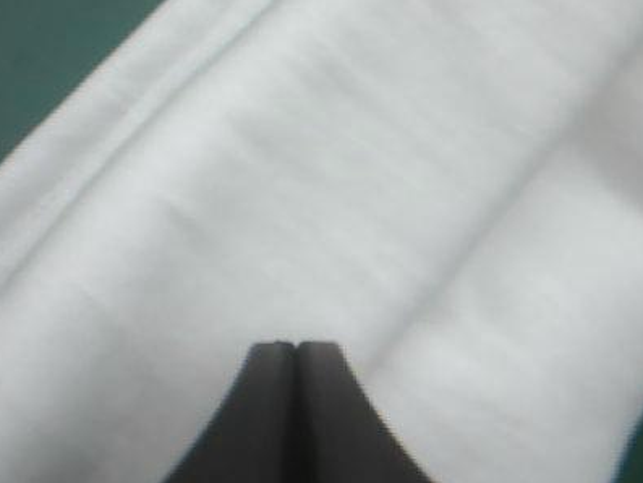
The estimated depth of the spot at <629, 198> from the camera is 0.190 meters.
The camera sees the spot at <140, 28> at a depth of 0.151 meters.
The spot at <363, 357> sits 0.162 meters from the camera.
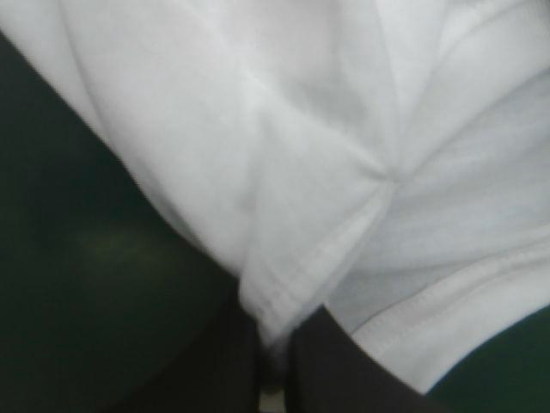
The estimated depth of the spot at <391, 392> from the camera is 0.063 meters.
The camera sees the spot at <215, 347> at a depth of 0.077 meters.
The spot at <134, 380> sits 0.106 meters from the camera.
